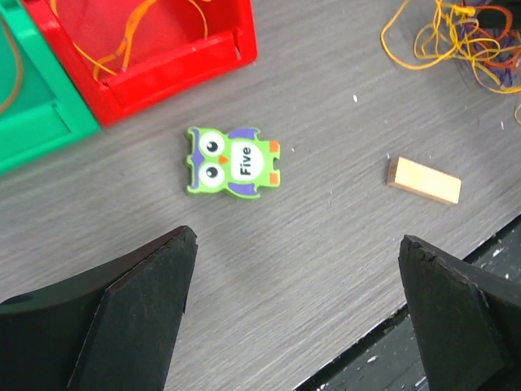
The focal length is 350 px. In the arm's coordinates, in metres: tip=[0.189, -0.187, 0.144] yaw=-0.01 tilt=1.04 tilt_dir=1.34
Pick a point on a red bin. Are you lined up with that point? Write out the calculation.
Red bin: at (168, 38)
Spot straight below the gripper: (237, 240)
Error right in the image ≈ -0.059 m
Error up in the image ≈ 0.153 m
Image right, in the arm's axes = (cos(yaw), sin(yaw)) = (cos(-0.01), sin(-0.01)) = (1.000, -0.010)
Image up, in the arm's axes = (-sin(yaw), cos(yaw)) = (0.010, 1.000)
Move = error right * image right + error up * image up = -0.059 * (1.000, -0.010) + 0.153 * (0.010, 1.000) = (-0.057, 0.154) m
Goal = tip + move = (0.189, -0.187) + (-0.057, 0.154) = (0.132, -0.033) m
Length of the move = sqrt((-0.057)^2 + 0.154^2) = 0.164 m
Lined up (within 0.02 m)? 0.164 >= 0.02, so no
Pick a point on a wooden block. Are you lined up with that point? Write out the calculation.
Wooden block: at (412, 177)
Spot straight below the gripper: (237, 240)
Error right in the image ≈ 0.156 m
Error up in the image ≈ 0.059 m
Image right, in the arm's axes = (cos(yaw), sin(yaw)) = (cos(-0.01), sin(-0.01)) = (1.000, -0.010)
Image up, in the arm's axes = (-sin(yaw), cos(yaw)) = (0.010, 1.000)
Move = error right * image right + error up * image up = 0.156 * (1.000, -0.010) + 0.059 * (0.010, 1.000) = (0.157, 0.057) m
Goal = tip + move = (0.189, -0.187) + (0.157, 0.057) = (0.346, -0.130) m
Length of the move = sqrt(0.157^2 + 0.057^2) = 0.167 m
Lined up (within 0.02 m)? 0.167 >= 0.02, so no
